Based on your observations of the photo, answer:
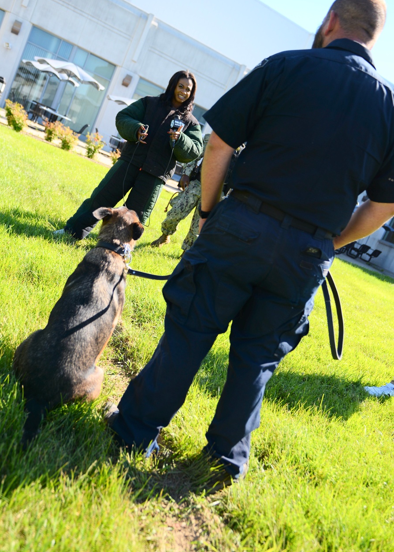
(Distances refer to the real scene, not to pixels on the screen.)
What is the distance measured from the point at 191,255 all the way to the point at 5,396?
118 centimetres

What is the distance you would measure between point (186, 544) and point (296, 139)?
6.28 ft

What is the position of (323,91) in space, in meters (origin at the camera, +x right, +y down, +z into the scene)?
(0.59, -0.86, 2.12)

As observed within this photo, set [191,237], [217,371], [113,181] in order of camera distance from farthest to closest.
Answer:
[191,237] > [113,181] > [217,371]

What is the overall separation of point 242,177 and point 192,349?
2.93 ft

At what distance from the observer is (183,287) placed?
7.70 ft

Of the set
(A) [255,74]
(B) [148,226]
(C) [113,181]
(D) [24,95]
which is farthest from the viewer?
(D) [24,95]

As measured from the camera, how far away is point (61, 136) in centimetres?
1639

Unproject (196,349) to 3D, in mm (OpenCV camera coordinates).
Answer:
(-1, 370, 2318)

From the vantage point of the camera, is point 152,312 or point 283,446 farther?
point 152,312

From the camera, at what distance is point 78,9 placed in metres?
23.6

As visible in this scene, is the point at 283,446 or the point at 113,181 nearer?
the point at 283,446

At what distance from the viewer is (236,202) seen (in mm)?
2284

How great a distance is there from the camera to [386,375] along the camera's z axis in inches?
223

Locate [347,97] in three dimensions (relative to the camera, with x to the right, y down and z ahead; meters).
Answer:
(0.70, -0.83, 2.12)

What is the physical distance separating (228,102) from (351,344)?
5.16m

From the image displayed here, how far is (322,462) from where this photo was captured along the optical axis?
9.50 ft

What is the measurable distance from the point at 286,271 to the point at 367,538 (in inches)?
55.2

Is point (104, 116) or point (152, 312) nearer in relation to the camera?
point (152, 312)

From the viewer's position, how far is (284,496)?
2.48m

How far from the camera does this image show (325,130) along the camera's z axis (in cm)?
212

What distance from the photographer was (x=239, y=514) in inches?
90.2

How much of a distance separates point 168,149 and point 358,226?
3312 mm
